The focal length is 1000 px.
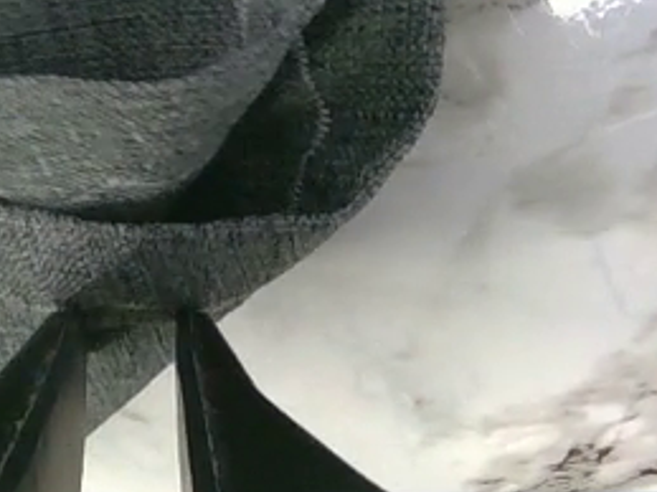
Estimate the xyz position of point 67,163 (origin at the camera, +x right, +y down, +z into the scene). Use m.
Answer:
(-0.038, -0.012, 0.143)

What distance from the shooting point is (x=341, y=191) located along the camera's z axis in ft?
0.474

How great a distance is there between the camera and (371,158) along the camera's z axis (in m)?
0.141

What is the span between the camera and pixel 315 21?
134 mm

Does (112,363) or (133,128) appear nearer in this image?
(133,128)

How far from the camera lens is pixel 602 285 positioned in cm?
15.7

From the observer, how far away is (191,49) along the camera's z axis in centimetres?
13.9

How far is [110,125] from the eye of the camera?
138mm

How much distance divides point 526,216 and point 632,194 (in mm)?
15

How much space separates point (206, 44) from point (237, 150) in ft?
0.055

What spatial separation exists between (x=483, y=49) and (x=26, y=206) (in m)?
0.071

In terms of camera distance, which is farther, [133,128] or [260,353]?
[260,353]

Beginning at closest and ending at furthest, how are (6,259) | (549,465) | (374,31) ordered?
(374,31)
(6,259)
(549,465)

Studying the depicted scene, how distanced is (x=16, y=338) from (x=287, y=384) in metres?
0.048

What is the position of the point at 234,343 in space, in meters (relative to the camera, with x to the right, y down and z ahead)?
(-0.016, 0.017, 0.170)

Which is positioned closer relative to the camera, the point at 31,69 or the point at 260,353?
the point at 31,69

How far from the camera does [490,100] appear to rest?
0.142 metres

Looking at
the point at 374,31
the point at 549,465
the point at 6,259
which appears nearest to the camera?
the point at 374,31

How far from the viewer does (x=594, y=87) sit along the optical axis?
139mm

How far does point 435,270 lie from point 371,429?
0.035 m

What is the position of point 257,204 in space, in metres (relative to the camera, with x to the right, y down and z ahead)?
(-0.011, -0.006, 0.151)

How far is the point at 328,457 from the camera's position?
0.305 feet
